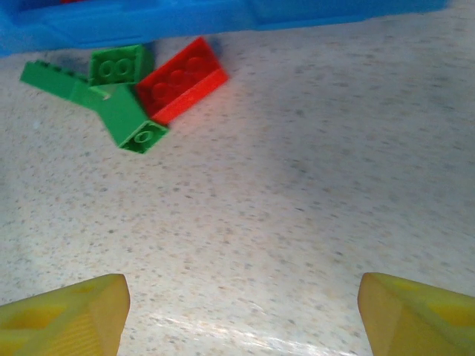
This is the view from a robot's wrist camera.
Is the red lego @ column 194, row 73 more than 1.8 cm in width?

Yes.

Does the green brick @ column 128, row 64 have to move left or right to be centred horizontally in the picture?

Right.

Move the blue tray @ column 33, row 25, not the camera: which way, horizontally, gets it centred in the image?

Right.

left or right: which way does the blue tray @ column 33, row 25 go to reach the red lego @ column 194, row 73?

Right.

